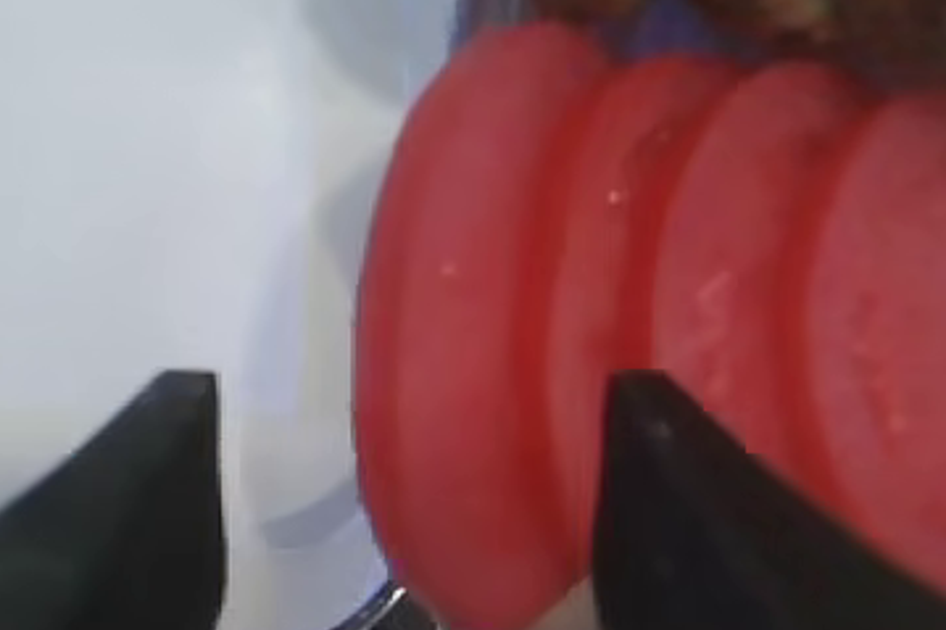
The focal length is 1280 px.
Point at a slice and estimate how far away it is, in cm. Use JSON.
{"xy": [457, 494], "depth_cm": 15.9}
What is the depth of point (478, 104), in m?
0.159
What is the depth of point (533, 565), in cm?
17.5
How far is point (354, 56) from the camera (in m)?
0.226
